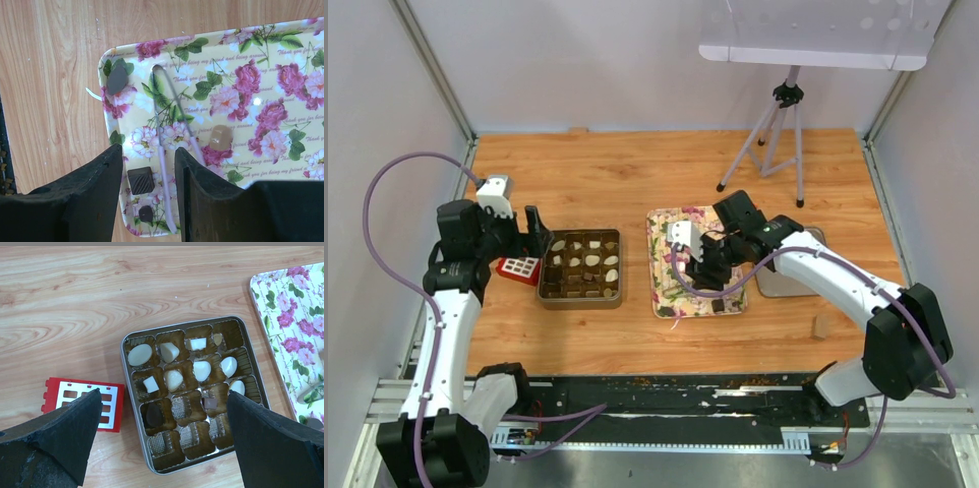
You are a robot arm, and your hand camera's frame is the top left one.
- Measure the gap from the fingertips to the floral tray at (276, 62). No need to be exact.
- About 19 cm straight-line.
